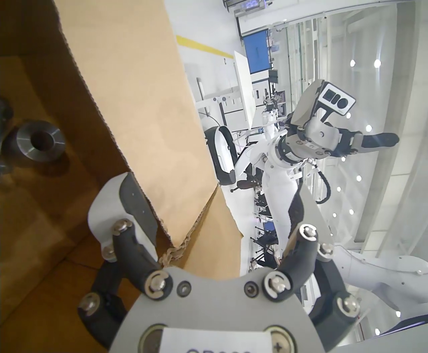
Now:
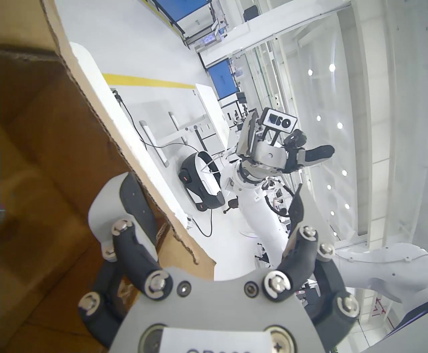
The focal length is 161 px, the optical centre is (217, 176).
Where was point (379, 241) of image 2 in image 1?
[374, 252]
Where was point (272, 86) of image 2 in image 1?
[308, 70]
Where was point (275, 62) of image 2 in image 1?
[317, 43]
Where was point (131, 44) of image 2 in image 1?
out of view
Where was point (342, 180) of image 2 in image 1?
[355, 185]
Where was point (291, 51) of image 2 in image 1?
[337, 35]
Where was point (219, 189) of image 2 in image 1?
[233, 167]
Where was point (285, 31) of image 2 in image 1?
[337, 12]
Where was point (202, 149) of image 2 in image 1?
[222, 124]
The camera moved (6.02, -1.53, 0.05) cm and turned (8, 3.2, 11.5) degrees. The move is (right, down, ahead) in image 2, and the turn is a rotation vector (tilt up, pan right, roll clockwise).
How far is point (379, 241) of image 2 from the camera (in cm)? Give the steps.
Match in image 1: (374, 252)
Lens distortion: too large to triangulate
Depth by eye ≈ 604.4 cm
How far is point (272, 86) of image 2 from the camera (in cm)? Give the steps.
Match in image 1: (308, 70)
Lens distortion: too large to triangulate
Depth by eye ≈ 728.0 cm
